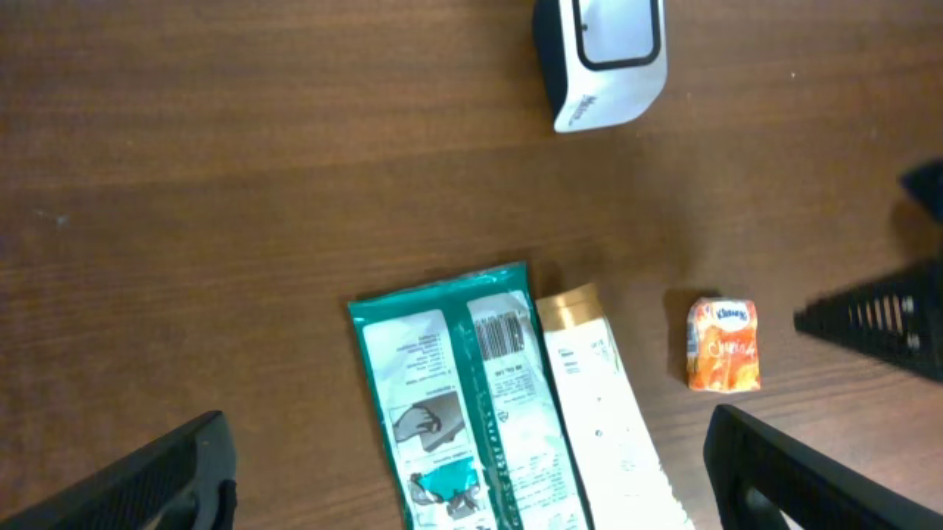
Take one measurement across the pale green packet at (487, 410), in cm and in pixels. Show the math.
True size ≈ 12.9 cm
Endpoints: (384, 436), (550, 395)
Size in the image = sqrt((550 - 384)^2 + (436 - 395)^2) = 171 px
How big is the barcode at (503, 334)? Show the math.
True size ≈ 3.5 cm
Endpoints: (479, 340), (522, 330)
Size in the image = sqrt((522 - 479)^2 + (340 - 330)^2) = 44 px
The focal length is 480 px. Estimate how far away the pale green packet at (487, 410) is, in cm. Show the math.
Distance from the camera = focal length * true size / size in the image = 480 * 12.9 / 171 = 36.2 cm
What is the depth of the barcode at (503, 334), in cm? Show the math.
Distance from the camera = focal length * true size / size in the image = 480 * 3.5 / 44 = 38.2 cm
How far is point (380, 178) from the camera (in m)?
0.385
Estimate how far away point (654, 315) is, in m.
0.417
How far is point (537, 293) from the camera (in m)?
0.397
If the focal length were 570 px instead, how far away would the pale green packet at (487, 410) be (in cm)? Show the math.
Distance from the camera = focal length * true size / size in the image = 570 * 12.9 / 171 = 43.0 cm
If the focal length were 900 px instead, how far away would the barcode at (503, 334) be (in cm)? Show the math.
Distance from the camera = focal length * true size / size in the image = 900 * 3.5 / 44 = 71.6 cm
